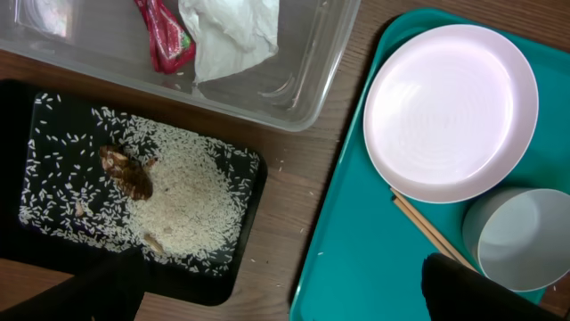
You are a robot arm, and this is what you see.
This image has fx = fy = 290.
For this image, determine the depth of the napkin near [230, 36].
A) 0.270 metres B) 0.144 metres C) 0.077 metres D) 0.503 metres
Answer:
A
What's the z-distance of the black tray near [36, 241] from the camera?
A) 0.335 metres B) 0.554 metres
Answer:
A
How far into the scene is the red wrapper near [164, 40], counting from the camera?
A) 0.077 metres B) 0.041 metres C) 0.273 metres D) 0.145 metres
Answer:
C
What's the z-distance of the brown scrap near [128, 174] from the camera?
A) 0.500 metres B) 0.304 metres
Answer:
B
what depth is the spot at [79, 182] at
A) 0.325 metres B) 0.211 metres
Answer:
A
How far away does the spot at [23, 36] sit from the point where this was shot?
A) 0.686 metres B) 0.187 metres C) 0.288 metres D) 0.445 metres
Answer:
C
